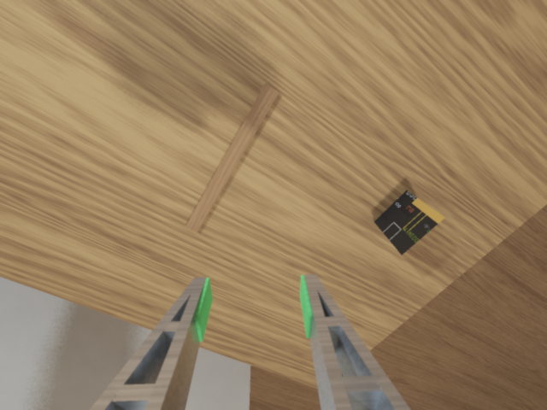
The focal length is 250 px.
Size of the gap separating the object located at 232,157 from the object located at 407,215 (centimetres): 16.0 cm
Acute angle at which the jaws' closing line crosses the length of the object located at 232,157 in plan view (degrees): 57 deg
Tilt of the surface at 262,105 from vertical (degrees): 90 deg
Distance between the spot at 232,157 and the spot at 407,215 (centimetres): 17.7 cm
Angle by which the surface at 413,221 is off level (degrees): 90 deg
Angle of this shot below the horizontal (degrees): 64 deg
